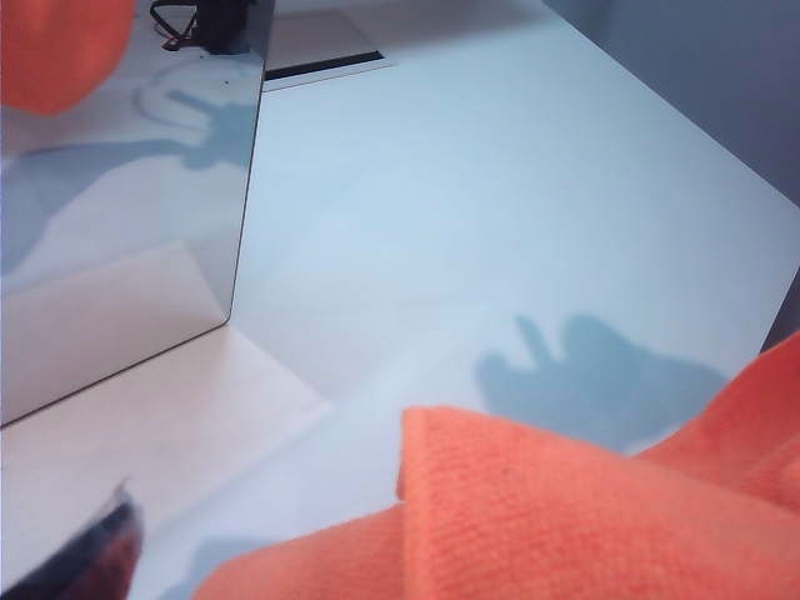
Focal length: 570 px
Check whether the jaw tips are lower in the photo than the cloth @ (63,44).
Yes.

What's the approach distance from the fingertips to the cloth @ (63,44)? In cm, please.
It's 14.4 centimeters.

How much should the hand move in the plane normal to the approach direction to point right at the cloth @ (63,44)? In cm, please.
The gripper should go 11.0 centimeters to the left and 6.2 centimeters up.

